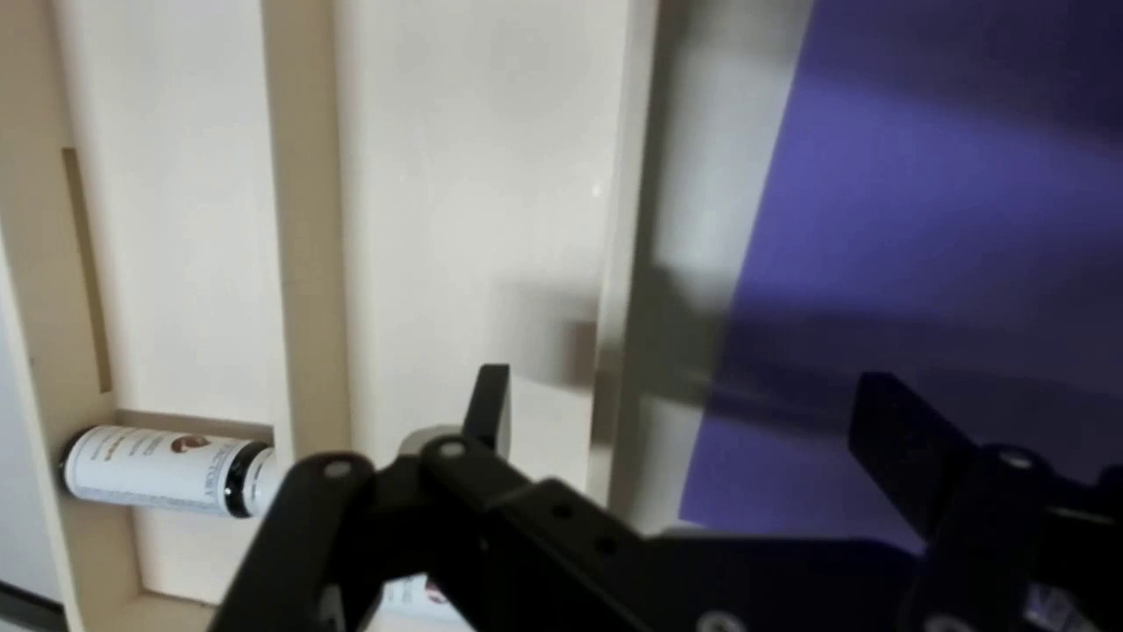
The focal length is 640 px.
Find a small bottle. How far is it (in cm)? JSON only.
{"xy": [130, 466], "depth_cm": 20.1}
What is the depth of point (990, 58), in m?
0.15
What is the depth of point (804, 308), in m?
0.17
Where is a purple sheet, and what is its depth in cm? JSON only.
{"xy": [933, 270], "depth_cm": 16.2}
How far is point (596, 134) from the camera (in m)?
0.17
